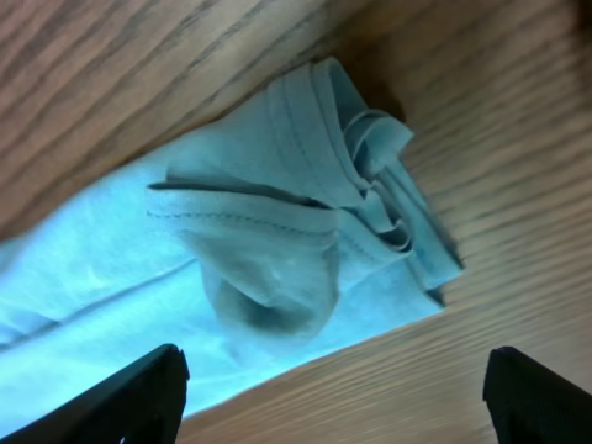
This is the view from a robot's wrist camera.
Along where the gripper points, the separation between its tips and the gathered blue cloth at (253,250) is 5.4 cm.
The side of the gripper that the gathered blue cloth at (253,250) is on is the left.
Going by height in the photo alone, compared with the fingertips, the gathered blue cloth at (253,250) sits higher.
